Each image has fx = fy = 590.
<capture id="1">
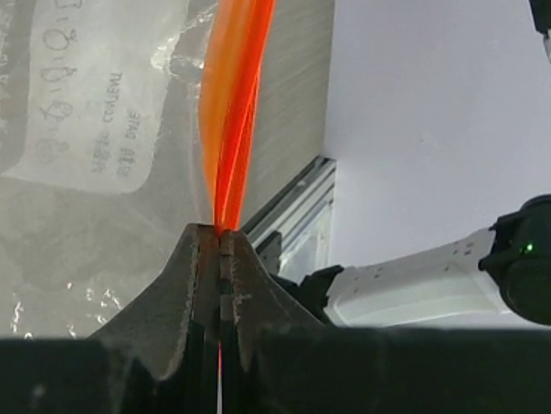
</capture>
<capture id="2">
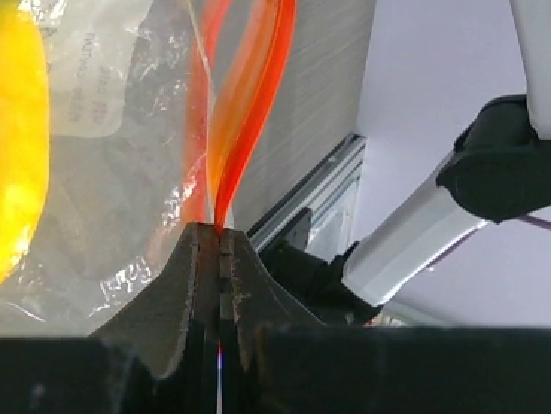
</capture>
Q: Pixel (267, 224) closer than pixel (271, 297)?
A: no
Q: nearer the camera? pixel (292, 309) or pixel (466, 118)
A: pixel (292, 309)
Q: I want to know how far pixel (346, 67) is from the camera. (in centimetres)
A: about 75.9 centimetres
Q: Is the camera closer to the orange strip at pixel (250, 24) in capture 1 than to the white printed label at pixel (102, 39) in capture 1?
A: yes
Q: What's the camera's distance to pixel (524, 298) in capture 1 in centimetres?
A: about 47.4 centimetres
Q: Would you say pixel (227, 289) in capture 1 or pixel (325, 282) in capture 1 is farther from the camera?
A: pixel (325, 282) in capture 1
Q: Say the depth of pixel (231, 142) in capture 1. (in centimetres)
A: about 14.2 centimetres
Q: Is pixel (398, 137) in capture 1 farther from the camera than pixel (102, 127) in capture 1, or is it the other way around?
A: pixel (398, 137) in capture 1
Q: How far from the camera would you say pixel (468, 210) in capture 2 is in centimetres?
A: about 48.3 centimetres
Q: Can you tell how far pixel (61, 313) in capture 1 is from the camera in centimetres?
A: about 44.2 centimetres
